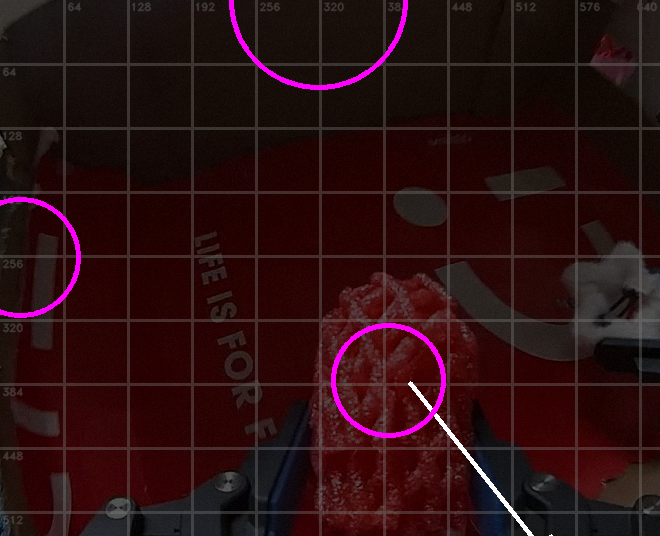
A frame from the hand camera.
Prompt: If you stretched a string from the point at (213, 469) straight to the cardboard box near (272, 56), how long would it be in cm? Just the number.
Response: 20.1

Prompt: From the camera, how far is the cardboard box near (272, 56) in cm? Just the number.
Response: 18.7

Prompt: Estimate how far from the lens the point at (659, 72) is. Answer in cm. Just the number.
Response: 62.6

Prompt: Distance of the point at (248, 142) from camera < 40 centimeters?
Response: yep

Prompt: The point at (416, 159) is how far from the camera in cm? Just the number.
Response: 23.9

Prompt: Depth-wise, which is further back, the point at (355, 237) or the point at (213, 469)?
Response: point at (355, 237)

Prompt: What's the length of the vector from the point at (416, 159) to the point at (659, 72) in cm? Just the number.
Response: 97.0

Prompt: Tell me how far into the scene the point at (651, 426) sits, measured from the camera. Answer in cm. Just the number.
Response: 13.4

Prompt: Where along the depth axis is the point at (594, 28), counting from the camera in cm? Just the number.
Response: 18.7

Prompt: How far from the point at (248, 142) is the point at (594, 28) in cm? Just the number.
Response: 25.1

